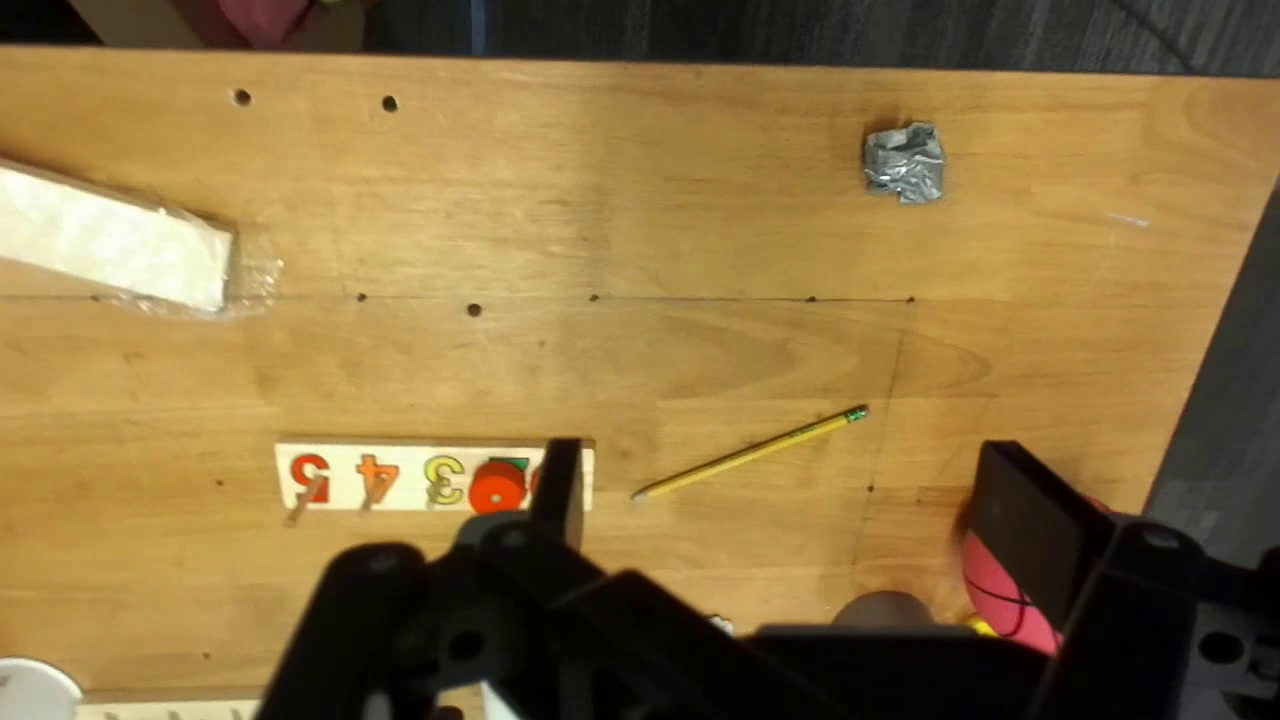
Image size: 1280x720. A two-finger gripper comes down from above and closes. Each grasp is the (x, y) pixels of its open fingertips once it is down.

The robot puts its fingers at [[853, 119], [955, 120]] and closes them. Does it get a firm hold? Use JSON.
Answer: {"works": false, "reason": "slips"}

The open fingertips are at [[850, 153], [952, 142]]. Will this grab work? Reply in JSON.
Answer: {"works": true}

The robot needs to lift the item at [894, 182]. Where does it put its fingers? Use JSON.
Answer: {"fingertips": [[849, 156], [950, 151]]}

